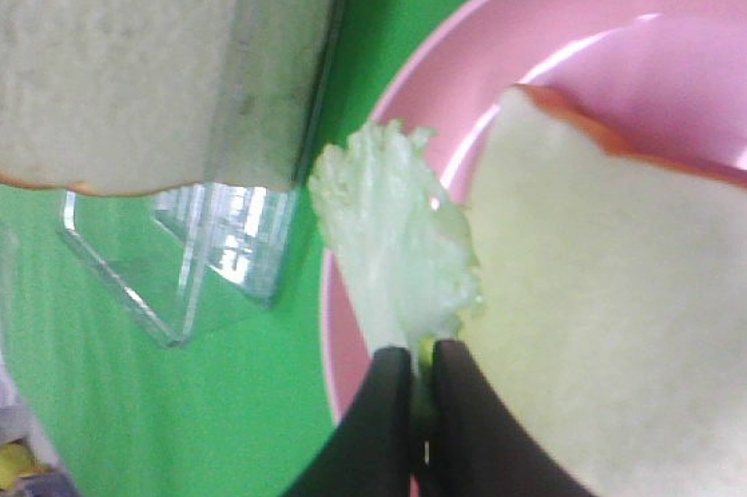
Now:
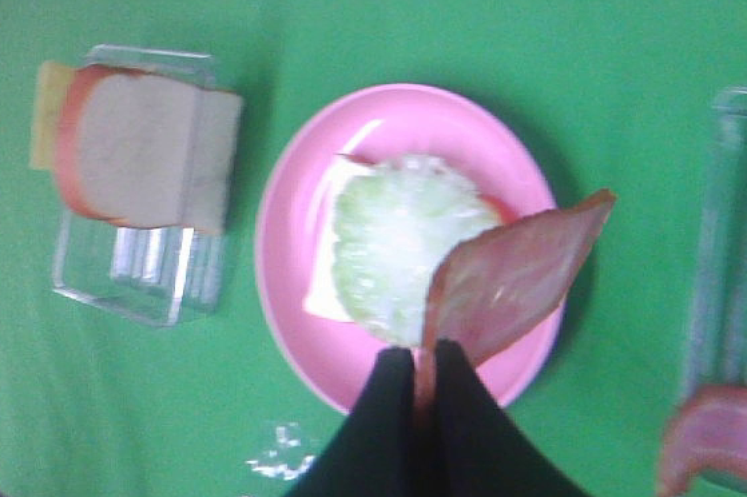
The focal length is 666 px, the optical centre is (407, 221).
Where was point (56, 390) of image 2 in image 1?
[105, 337]
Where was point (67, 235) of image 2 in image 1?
hidden
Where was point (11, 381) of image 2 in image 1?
[64, 305]
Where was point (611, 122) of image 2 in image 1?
out of view
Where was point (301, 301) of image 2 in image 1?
hidden
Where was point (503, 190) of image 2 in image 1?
out of view
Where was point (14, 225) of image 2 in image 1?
hidden
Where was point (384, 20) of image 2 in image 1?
out of view
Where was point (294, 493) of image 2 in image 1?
on the gripper
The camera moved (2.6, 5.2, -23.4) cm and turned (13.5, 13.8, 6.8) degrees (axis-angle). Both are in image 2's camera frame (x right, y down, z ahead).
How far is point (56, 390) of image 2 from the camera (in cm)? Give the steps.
In image 1: (105, 337)
Lens distortion: small
Without the rotation = (105, 337) rotated by (-13.5, -13.8, -6.8) degrees = (-126, 601)
Shift in y = 601 - 390 = 211 px
Pixels from centre = 601 - 221 = 380 px
Depth = (focal length × move down - pixels from centre × move ahead) / shift = (666 × 5.2 - 380 × (-23.4)) / 211 = (3463.2 - (-8892)) / 211 = 12355.2 / 211 = 58.6 cm
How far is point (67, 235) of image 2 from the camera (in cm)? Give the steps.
In image 1: hidden, so can't triangulate
Depth by eye ≈ 57.0 cm
